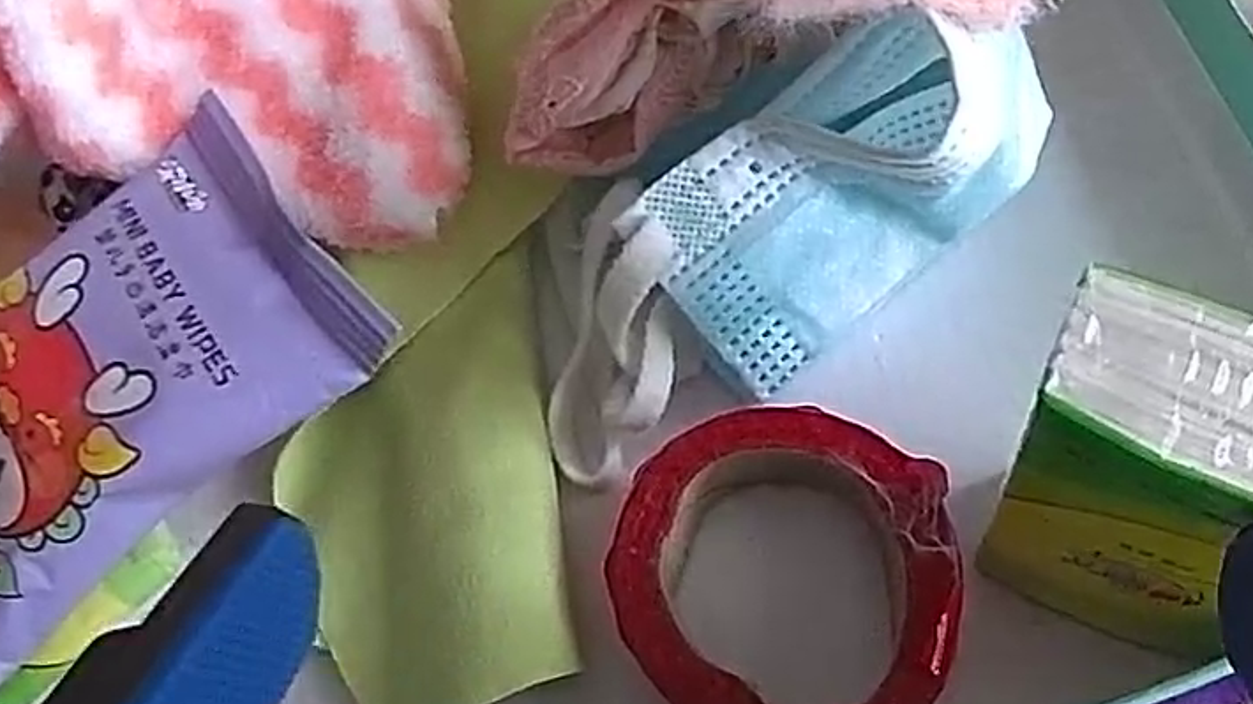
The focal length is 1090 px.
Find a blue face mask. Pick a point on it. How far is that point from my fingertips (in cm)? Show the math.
Where the fingertips would meet: at (767, 495), depth: about 12.9 cm
Blue face mask: at (900, 142), depth: about 15.4 cm
Ahead = object depth - fingertip depth = 15.4 - 12.9 = 2.5 cm
Right of the fingertips: about 1.9 cm
Down from the fingertips: about -4.4 cm
Distance = sqrt(ahead^2 + right^2 + down^2) = sqrt(2.5^2 + 1.9^2 + (-4.4)^2) = 5.4 cm
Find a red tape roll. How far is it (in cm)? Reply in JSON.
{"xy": [685, 477], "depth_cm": 16.3}
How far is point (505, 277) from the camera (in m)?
0.189
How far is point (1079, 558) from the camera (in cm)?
13.8
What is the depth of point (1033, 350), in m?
0.188
